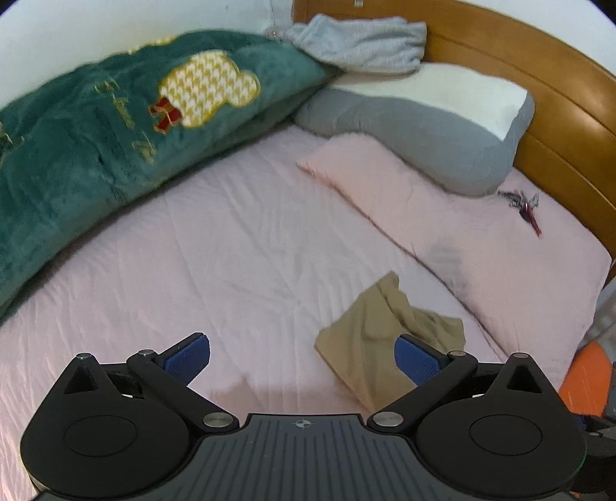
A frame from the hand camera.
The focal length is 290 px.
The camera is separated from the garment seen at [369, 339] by 35.7 cm.
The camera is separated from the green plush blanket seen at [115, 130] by 43.9 cm.
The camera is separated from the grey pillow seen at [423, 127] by 53.5 cm.
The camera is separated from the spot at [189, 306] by 42.9 cm.
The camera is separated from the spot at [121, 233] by 51.5 cm.
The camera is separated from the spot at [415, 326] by 35.7 cm.
